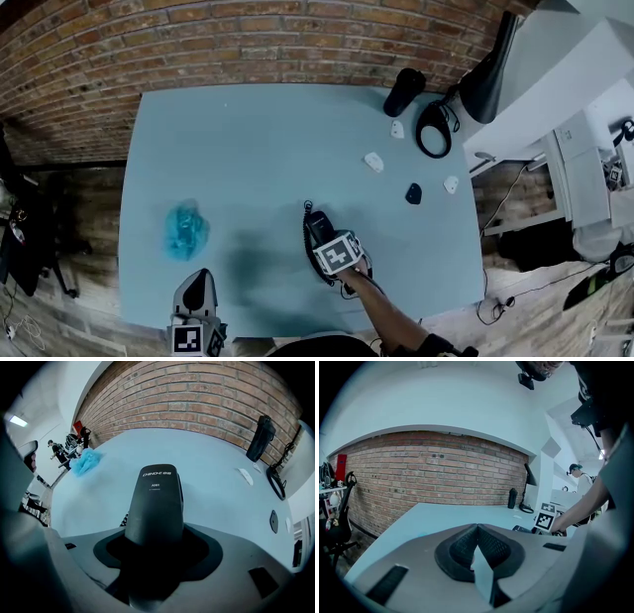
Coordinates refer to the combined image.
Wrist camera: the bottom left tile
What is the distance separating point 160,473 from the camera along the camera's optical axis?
0.337ft

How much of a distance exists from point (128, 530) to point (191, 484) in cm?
14.4

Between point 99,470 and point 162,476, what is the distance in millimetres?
256

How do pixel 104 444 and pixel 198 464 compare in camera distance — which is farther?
pixel 104 444

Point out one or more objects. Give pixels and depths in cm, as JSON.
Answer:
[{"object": "black desk telephone", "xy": [156, 494], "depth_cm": 8.6}]

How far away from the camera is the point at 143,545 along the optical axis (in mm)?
63

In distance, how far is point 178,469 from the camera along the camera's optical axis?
184mm

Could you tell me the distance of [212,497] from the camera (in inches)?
5.05

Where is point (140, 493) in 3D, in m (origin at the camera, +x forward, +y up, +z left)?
(0.090, -0.008, 0.021)

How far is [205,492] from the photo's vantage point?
13.7cm

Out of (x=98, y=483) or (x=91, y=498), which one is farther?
(x=98, y=483)

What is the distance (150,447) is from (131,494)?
0.213 metres

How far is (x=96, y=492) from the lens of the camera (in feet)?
0.556

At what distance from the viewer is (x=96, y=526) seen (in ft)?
0.381

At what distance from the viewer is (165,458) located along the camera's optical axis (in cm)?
21.9

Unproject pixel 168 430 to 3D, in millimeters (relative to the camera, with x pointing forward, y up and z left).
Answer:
(406, 359, -68)

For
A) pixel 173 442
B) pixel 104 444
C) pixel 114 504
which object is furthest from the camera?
pixel 104 444

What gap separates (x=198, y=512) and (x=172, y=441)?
0.967ft
